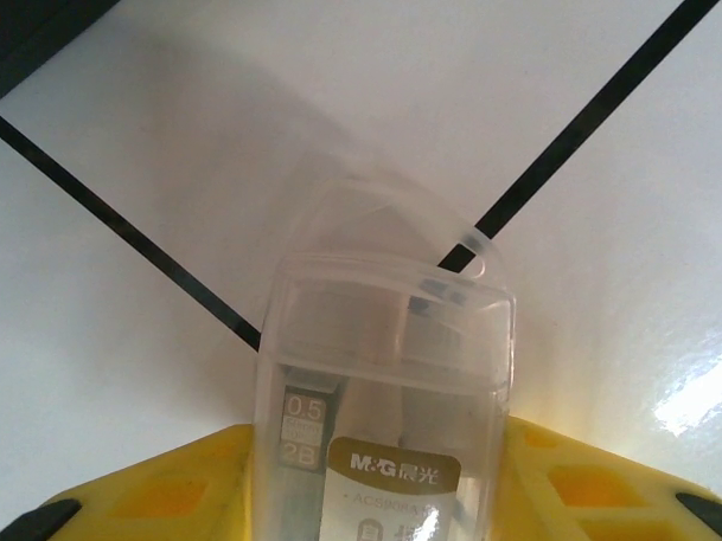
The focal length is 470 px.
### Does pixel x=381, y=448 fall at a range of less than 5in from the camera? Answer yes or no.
yes

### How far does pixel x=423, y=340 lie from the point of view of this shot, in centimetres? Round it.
8cm

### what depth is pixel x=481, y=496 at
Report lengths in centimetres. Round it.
8cm

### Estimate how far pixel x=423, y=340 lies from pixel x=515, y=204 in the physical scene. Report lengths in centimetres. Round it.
3cm

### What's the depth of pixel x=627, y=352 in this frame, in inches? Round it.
3in

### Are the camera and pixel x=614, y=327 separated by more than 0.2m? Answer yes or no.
no

